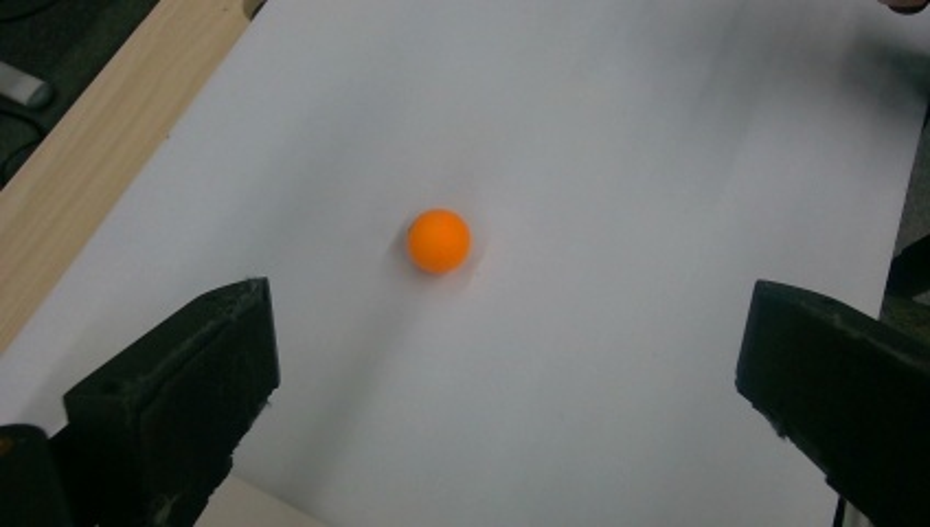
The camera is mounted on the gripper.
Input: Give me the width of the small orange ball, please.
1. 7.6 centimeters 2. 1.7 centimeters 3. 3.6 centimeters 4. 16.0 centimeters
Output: 3.
